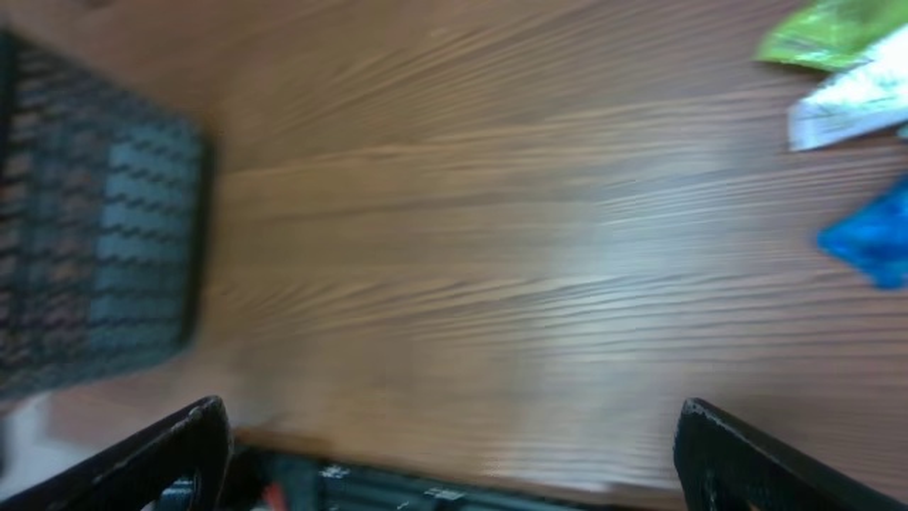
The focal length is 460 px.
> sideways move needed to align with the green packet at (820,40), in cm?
right 29.1
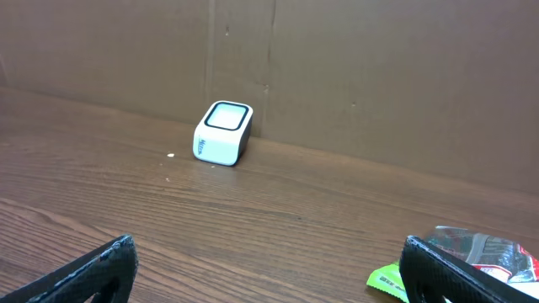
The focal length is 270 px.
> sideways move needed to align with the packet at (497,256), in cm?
right 24.0
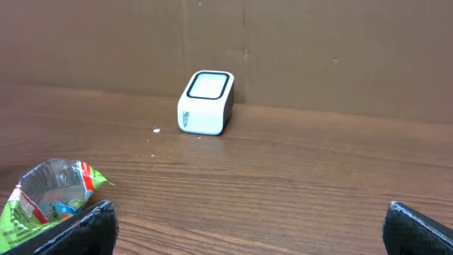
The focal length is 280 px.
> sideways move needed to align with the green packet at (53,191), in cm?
left 22.1
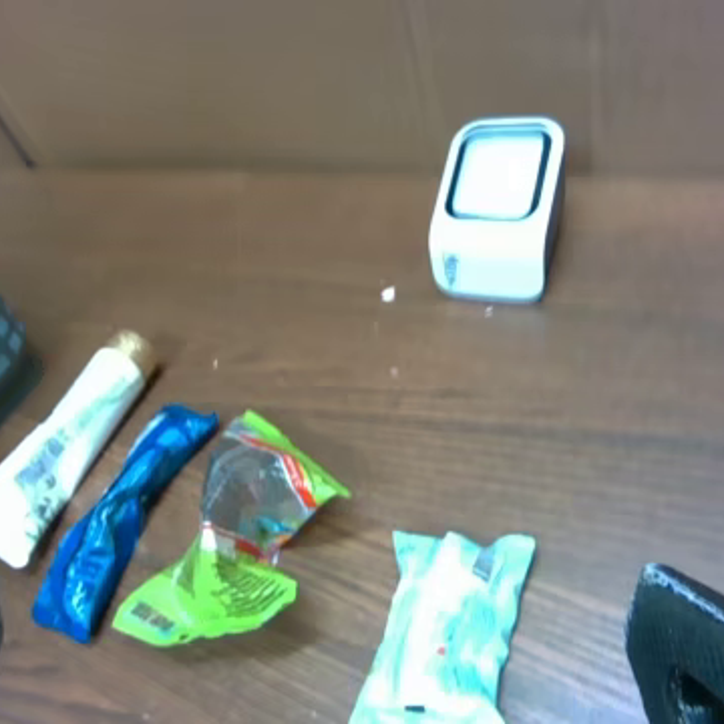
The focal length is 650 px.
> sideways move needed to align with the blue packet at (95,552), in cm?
left 15.5
